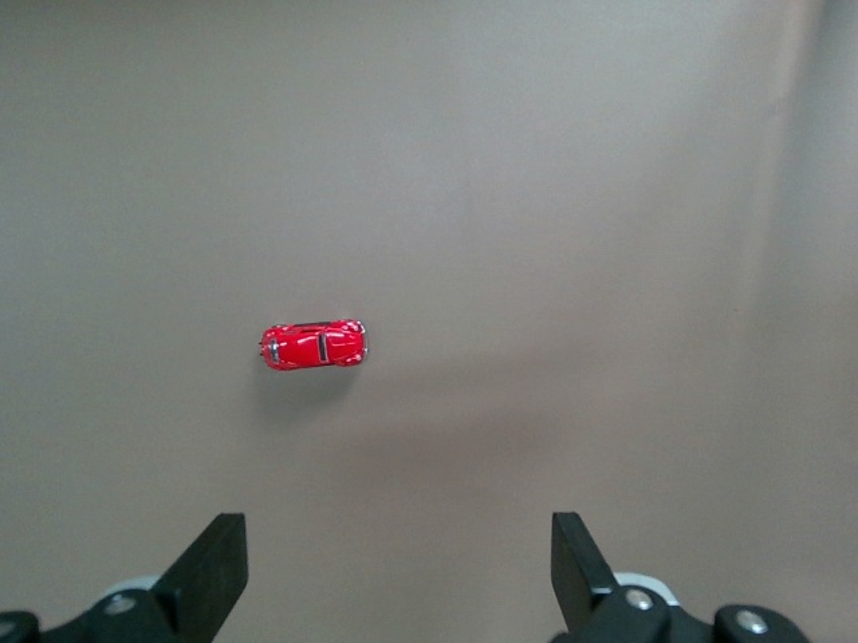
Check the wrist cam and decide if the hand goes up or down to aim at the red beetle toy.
up
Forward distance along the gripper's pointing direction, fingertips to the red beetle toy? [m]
0.347 meters
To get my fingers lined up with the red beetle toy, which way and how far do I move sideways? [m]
0.106 meters to the left
